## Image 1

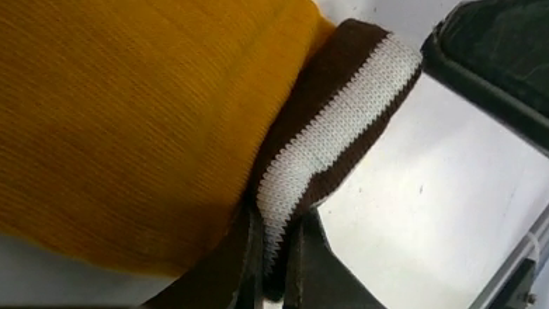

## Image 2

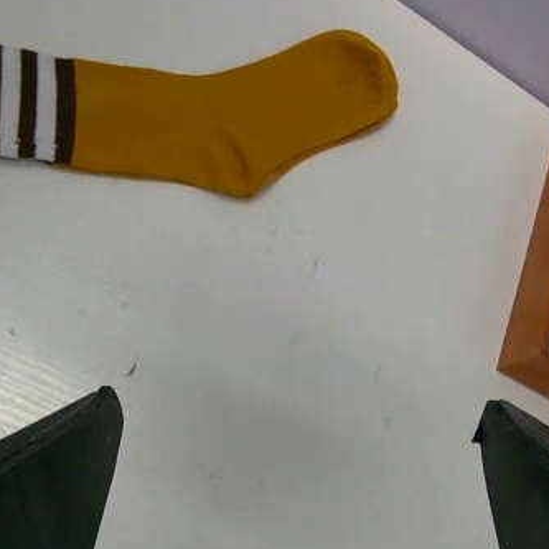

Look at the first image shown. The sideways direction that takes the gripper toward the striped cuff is right.
